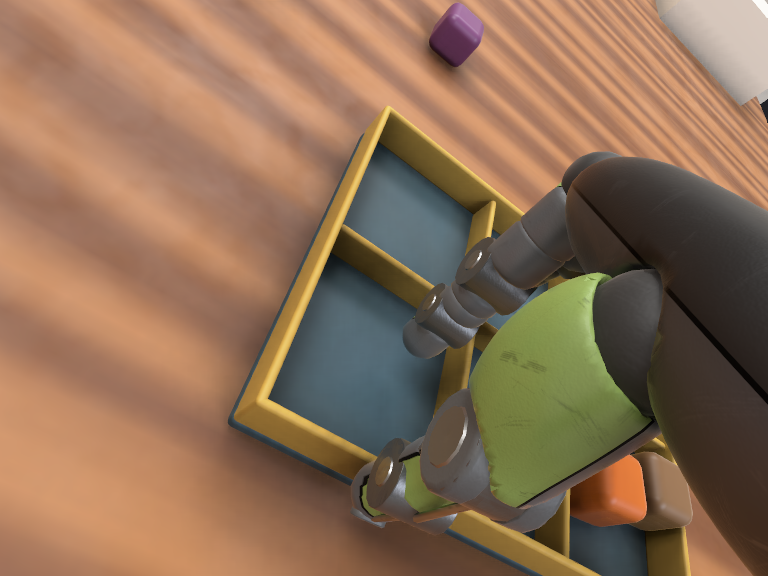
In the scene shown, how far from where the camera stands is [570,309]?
0.088 metres

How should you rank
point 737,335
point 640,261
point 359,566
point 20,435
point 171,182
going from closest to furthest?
point 737,335 < point 640,261 < point 20,435 < point 359,566 < point 171,182

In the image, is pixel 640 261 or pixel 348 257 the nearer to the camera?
pixel 640 261

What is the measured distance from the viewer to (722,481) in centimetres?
6.3

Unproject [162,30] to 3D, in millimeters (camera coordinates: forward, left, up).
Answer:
(209, 87, 101)

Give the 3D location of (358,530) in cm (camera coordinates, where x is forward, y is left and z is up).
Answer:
(16.5, 0.8, -7.5)

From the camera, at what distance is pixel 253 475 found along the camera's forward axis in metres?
0.154

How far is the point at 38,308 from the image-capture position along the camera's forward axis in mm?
141

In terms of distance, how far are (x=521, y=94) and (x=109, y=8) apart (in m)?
0.270

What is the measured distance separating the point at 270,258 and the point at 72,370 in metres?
0.073

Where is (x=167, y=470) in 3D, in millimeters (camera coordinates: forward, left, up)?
(142, 58, -48)

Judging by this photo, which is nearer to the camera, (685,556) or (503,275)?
(503,275)

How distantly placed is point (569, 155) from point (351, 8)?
18.1cm

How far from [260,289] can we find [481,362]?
0.336 ft

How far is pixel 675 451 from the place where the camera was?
0.233 ft

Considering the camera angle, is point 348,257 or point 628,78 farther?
point 628,78

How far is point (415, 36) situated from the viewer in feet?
1.067

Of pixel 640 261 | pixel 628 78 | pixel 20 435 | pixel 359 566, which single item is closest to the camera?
pixel 640 261

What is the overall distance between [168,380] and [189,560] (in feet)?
0.156

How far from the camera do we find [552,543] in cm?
18.8

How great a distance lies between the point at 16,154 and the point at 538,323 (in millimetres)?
155

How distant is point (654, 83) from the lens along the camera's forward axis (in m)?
0.596

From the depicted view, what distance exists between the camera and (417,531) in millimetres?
177
